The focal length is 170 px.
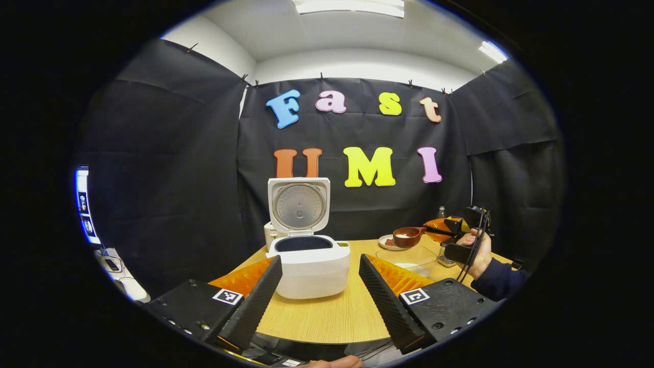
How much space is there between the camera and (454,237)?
328mm

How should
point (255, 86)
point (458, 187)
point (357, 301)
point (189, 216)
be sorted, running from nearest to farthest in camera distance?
point (357, 301) → point (189, 216) → point (458, 187) → point (255, 86)

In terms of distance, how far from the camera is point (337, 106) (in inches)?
40.20

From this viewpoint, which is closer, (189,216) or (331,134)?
(189,216)

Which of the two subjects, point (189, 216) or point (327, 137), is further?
point (327, 137)

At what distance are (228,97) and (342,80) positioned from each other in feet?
2.79

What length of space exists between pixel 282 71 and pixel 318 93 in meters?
0.53

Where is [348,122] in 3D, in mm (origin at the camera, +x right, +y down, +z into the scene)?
(148, -487, 1019)

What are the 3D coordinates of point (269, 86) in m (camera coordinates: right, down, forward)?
(-0.464, -0.924, 1.027)

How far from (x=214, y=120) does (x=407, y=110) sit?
4.274 ft

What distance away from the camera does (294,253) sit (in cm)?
37.0

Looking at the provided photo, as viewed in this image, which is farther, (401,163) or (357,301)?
(401,163)

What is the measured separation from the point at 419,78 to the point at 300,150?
1.32 meters

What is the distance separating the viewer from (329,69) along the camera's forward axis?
1.07 metres

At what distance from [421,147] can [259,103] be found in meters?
1.23

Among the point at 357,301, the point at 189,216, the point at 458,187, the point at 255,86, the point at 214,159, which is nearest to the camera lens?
the point at 357,301

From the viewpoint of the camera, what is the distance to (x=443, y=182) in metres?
0.93

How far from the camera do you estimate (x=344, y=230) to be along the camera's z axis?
0.98 m

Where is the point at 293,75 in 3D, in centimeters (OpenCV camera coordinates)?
(-28.4, -109.3, 108.2)

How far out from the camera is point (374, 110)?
1.00 m

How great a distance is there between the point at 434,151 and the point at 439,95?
24.67 inches

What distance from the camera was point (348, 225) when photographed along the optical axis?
983mm

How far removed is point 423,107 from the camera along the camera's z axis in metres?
0.95
